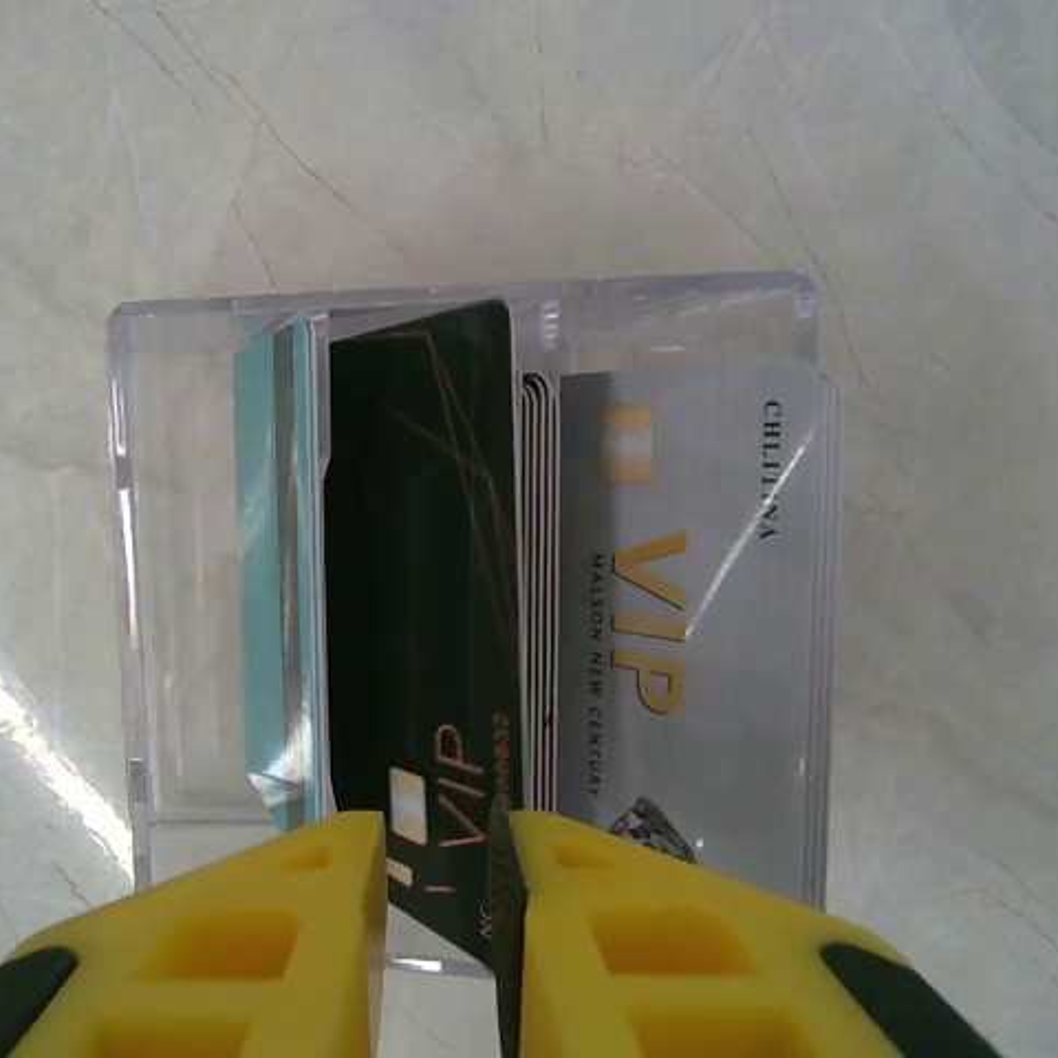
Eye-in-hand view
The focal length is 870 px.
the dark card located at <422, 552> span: 90 millimetres
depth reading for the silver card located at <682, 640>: 120 millimetres
